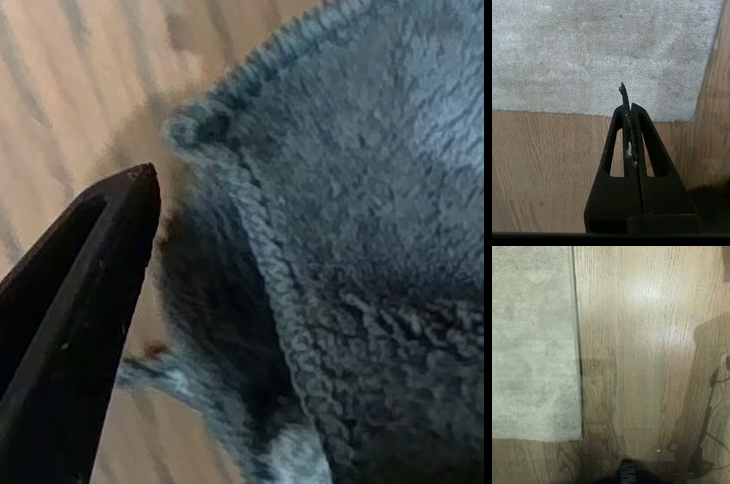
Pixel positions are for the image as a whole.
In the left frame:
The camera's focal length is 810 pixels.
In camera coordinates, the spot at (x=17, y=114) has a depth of 13 cm.
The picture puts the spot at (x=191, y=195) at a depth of 13 cm.
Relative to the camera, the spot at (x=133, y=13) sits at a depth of 13 cm.
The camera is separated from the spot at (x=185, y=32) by 13 cm.
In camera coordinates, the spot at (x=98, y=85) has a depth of 13 cm.
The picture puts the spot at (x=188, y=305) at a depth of 13 cm.
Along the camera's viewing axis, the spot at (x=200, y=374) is 13 cm out.
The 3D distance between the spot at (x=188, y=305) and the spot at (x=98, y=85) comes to 4 cm.
